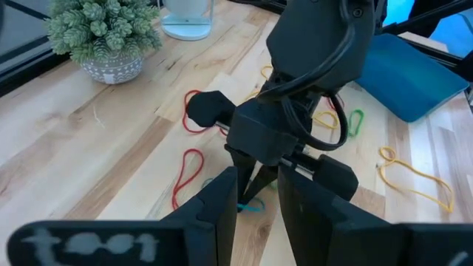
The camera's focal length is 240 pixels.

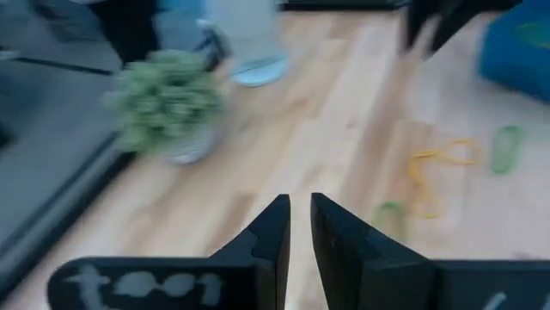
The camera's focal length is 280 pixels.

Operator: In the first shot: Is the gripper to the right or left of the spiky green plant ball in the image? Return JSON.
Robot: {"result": "right"}
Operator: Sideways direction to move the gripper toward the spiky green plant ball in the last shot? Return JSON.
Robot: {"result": "left"}
